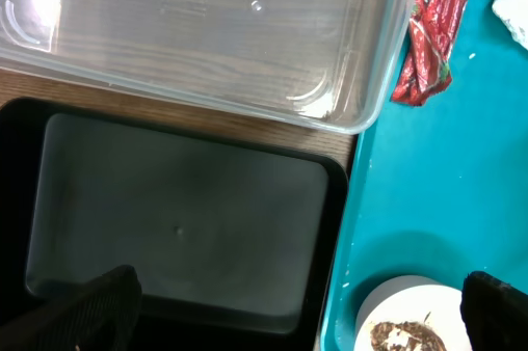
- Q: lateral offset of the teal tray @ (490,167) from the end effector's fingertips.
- Estimate: 17.5 centimetres to the right.
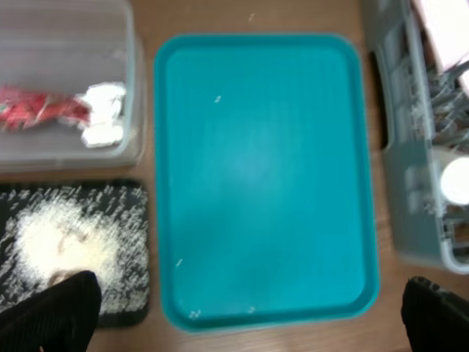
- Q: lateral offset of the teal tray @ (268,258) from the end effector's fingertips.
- Estimate: 2.2 centimetres to the right.
